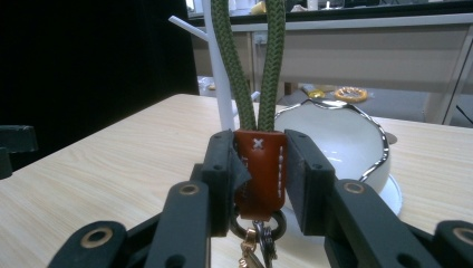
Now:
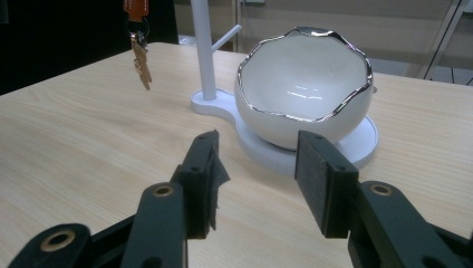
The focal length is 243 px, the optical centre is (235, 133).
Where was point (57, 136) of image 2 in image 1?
[94, 200]
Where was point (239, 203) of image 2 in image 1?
out of view
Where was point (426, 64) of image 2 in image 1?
[449, 92]
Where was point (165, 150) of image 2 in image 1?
hidden
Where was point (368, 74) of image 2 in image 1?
[385, 146]
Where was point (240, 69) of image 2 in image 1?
hidden
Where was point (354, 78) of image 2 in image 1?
[371, 145]
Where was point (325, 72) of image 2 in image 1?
[342, 136]
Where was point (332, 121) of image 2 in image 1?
hidden
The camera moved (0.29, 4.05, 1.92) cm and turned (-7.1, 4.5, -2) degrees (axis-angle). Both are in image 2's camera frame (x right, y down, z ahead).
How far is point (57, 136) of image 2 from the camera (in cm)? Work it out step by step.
Match in image 1: (94, 200)
Lens distortion: small
With the camera's turn undone = (94, 200) rotated by (7.1, -4.5, 2) degrees = (69, 166)
Disparity in y = 166 - 136 = 30 px
Pixels from centre = 166 - 133 = 33 px
Depth = (focal length · move down - pixels from centre · move ahead) / disparity = (243 · 4.05 - 33 · 1.92) / 30 = (984.15 - 63.36) / 30 = 920.79 / 30 = 30.7 cm
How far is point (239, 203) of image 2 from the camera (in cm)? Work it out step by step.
Match in image 1: out of view, so can't triangulate
Depth by eye ≈ 22.1 cm
